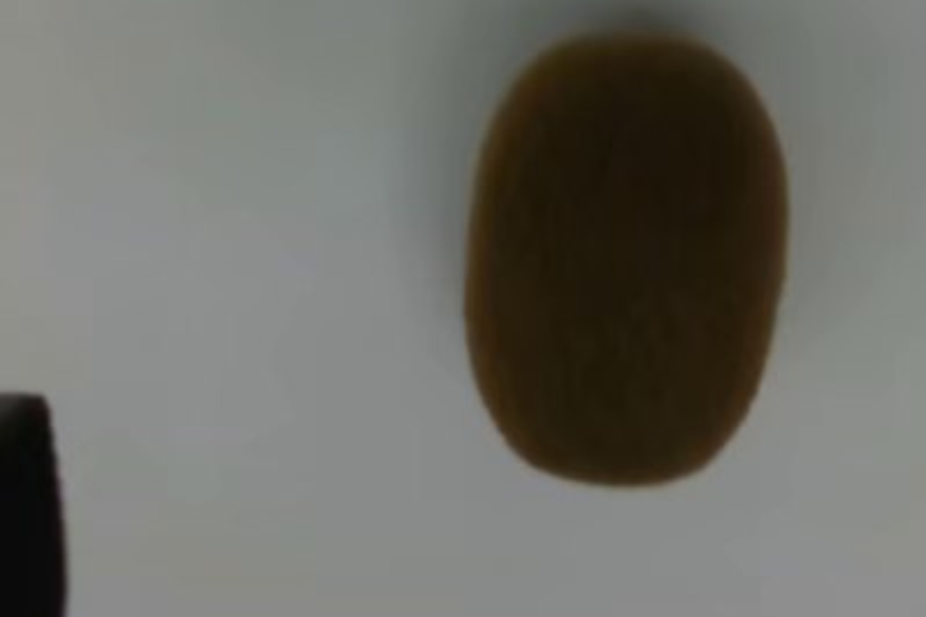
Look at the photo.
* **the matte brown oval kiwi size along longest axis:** 7.7 centimeters
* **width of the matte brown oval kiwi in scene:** 5.5 centimeters
